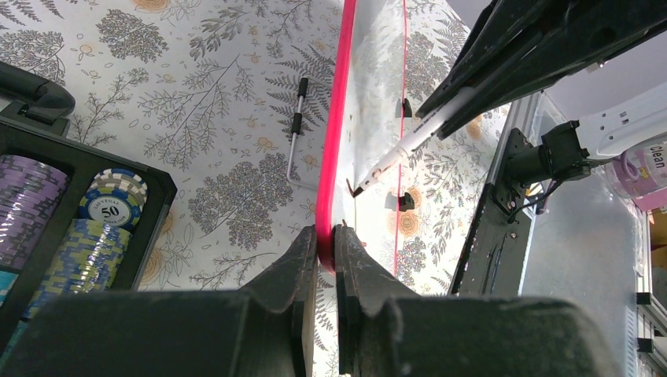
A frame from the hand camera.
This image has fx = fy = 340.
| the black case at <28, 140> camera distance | 23.7 centimeters |
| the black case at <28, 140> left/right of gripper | Left |
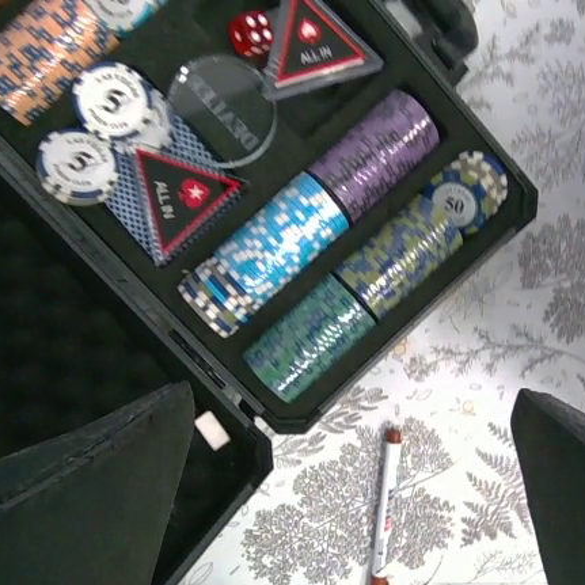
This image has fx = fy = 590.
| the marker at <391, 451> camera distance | 39.3 centimeters |
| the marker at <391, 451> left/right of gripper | Right |
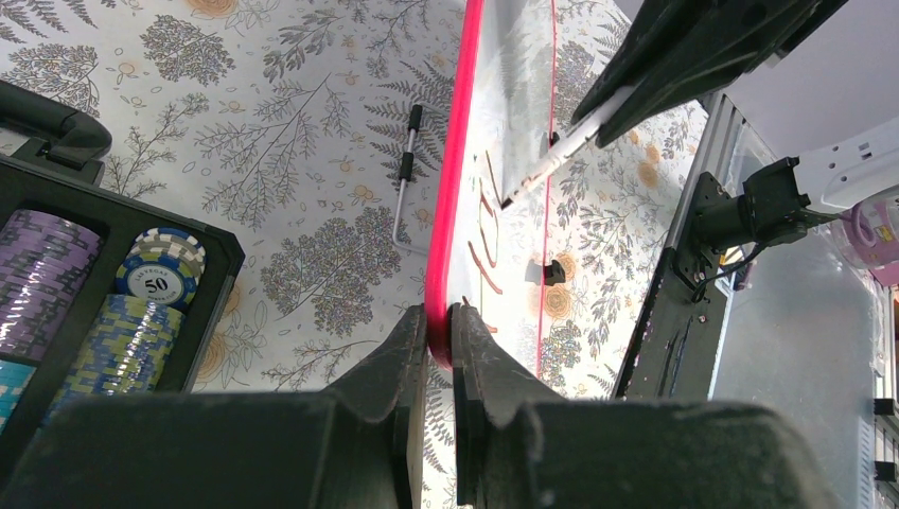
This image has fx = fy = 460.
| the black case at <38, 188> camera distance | 24.0 centimeters |
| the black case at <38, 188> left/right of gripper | Left |
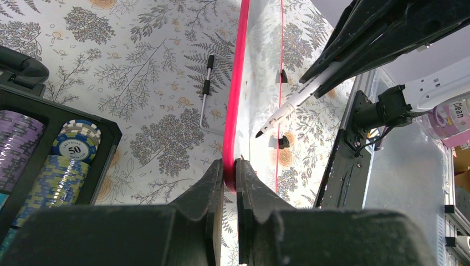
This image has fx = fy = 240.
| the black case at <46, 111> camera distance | 24.6 centimeters |
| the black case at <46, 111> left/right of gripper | Left |
